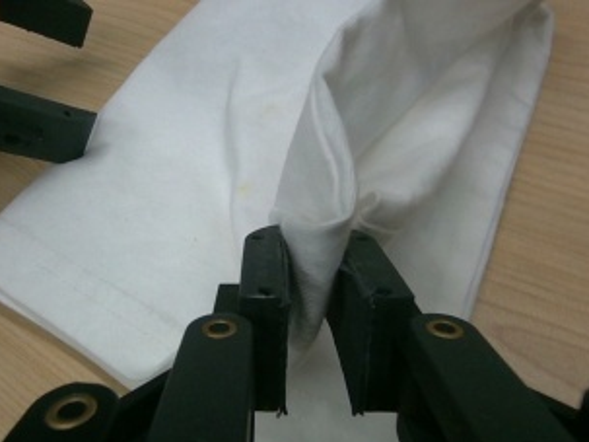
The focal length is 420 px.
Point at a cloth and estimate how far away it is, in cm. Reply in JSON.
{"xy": [265, 121], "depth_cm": 16.1}
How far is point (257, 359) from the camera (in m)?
0.075
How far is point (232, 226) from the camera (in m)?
0.140
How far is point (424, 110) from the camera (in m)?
0.151
